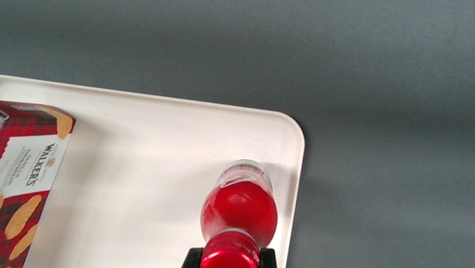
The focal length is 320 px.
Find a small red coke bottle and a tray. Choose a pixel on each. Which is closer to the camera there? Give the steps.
Small red coke bottle: pixel (239, 216), depth: about 17.8 cm
Tray: pixel (146, 156), depth: about 35.2 cm
Comparison: 17.8 < 35.2
Answer: small red coke bottle
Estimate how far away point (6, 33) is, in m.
0.356
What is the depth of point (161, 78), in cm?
34.7
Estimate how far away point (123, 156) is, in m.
0.353
